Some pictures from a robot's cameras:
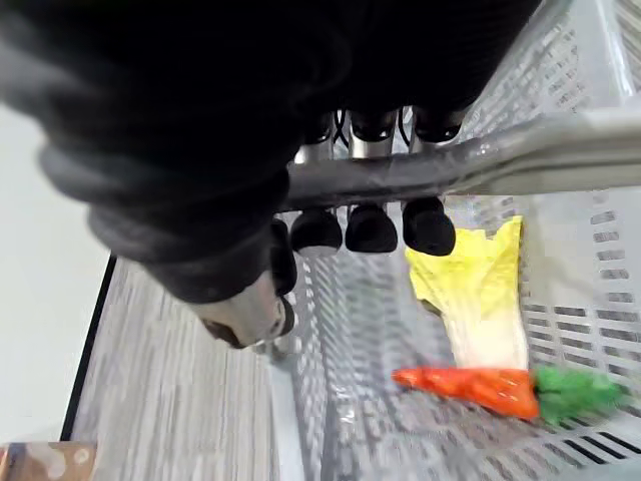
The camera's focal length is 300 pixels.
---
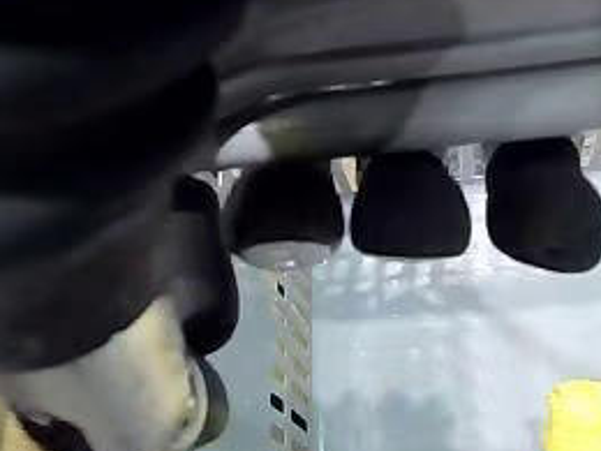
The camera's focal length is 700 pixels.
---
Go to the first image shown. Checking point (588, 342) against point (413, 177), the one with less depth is point (413, 177).
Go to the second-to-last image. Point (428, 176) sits 101 mm from the camera.
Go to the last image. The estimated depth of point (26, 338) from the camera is 66 mm.
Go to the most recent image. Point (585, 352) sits 334 mm from the camera.
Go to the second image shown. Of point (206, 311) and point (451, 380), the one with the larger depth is point (451, 380).
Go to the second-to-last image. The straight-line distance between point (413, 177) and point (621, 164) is 57 mm.
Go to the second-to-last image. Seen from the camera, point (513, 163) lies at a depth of 92 mm.
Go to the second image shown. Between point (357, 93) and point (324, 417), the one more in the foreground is point (357, 93).
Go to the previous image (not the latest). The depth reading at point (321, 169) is 106 mm.
